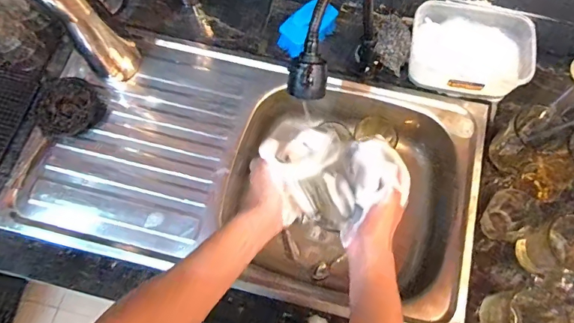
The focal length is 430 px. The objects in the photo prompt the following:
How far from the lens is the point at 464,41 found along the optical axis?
743 mm

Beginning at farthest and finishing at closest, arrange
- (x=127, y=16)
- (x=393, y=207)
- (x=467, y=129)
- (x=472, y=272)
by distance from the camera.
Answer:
(x=127, y=16), (x=467, y=129), (x=472, y=272), (x=393, y=207)

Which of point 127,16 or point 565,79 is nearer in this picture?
point 565,79

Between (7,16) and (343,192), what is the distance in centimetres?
65.6

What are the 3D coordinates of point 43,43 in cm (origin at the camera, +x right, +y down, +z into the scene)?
(-43.0, -21.0, 77.7)

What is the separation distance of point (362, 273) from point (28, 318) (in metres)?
0.536

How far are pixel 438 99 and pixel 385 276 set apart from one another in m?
0.388

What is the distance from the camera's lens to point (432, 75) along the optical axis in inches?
29.21

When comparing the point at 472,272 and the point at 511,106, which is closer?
the point at 472,272

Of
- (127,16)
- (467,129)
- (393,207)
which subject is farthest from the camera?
(127,16)

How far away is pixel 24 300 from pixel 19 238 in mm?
96

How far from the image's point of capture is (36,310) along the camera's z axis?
69.1 centimetres

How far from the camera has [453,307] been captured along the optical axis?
0.628 meters

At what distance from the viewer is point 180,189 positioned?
0.703 metres

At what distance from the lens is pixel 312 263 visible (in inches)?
30.20

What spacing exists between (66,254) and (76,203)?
0.260 ft

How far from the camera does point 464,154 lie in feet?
2.289

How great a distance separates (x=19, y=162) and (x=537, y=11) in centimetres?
89.1

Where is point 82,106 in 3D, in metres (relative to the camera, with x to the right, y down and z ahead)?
(-0.340, -0.093, 0.729)

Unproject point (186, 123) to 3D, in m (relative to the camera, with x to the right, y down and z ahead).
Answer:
(-0.177, -0.068, 0.766)

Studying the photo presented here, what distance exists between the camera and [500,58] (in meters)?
0.728

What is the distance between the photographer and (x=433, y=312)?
0.630 meters

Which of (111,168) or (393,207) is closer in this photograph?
(393,207)
